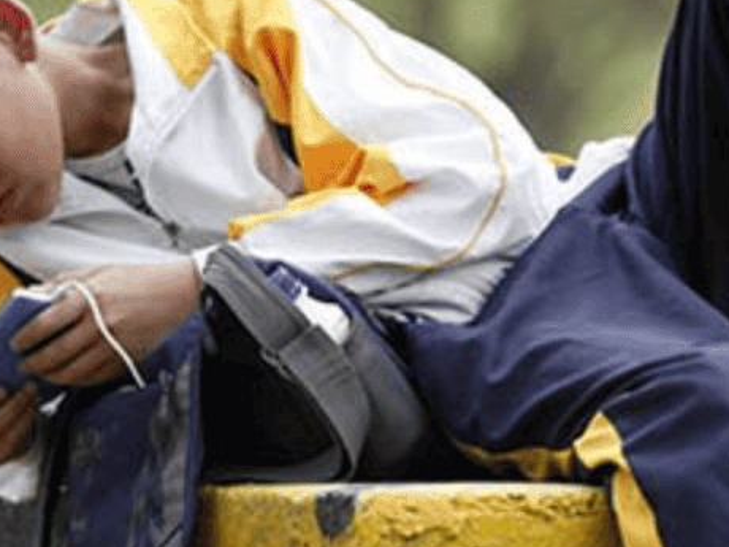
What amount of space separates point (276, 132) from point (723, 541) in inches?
64.3

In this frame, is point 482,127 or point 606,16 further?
point 606,16

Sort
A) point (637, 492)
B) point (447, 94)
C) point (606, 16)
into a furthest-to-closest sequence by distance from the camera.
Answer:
point (606, 16), point (447, 94), point (637, 492)

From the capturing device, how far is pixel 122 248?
7.99 meters

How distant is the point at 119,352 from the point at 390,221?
42 cm

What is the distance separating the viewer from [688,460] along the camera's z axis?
21.4ft

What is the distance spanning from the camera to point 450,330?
24.6ft

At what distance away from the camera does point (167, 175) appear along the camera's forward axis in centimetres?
789

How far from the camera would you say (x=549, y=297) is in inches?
295

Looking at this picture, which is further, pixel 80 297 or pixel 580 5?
pixel 580 5

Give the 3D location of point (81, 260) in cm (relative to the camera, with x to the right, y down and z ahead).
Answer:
(-33, -1, 802)

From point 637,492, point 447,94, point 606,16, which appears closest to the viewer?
point 637,492

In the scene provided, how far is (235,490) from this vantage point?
7.16m

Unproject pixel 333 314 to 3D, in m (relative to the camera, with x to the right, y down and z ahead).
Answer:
(-0.03, 0.04, 7.30)

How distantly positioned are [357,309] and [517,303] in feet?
0.63

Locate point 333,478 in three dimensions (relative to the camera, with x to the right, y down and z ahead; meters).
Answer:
(-0.03, 0.21, 7.23)

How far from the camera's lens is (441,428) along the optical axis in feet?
24.7

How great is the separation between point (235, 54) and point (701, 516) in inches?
66.4

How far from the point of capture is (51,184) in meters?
7.83

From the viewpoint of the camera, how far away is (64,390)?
761cm

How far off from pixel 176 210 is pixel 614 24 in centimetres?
3548

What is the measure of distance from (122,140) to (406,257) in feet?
1.99

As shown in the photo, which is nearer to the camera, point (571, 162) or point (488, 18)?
point (571, 162)
